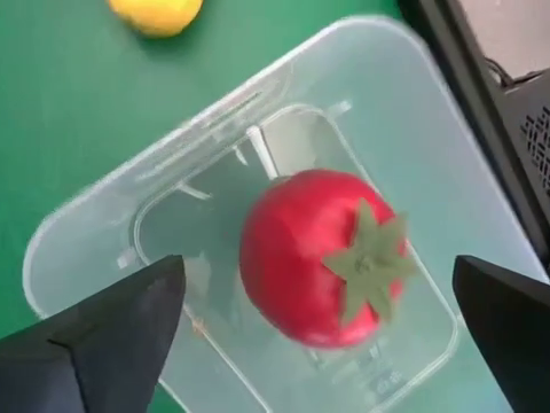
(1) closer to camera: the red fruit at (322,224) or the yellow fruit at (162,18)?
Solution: It's the red fruit.
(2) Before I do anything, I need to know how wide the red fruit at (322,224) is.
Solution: Best guess: 5.9 centimeters.
